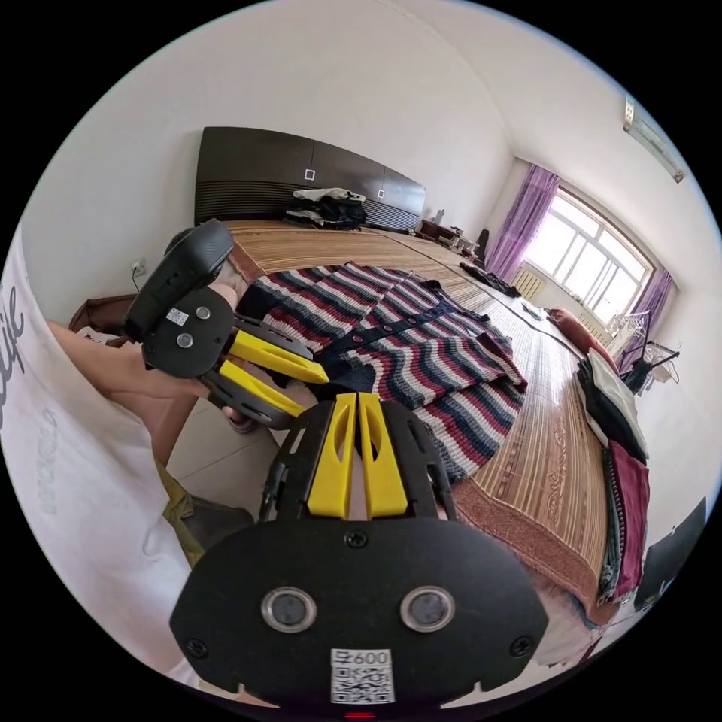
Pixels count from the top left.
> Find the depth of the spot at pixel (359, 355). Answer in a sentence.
In this image, the depth of the spot at pixel (359, 355) is roughly 39.9 centimeters.
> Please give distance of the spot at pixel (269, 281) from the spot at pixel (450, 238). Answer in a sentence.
distance from the spot at pixel (269, 281) to the spot at pixel (450, 238) is roughly 284.8 centimeters
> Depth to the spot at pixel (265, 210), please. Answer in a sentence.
The distance from the camera to the spot at pixel (265, 210) is 121.5 centimeters.
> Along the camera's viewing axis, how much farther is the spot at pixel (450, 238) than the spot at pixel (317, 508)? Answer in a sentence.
The camera's distance to the spot at pixel (450, 238) is greater than its distance to the spot at pixel (317, 508) by 232.0 centimeters.
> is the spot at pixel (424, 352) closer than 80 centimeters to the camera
Yes.
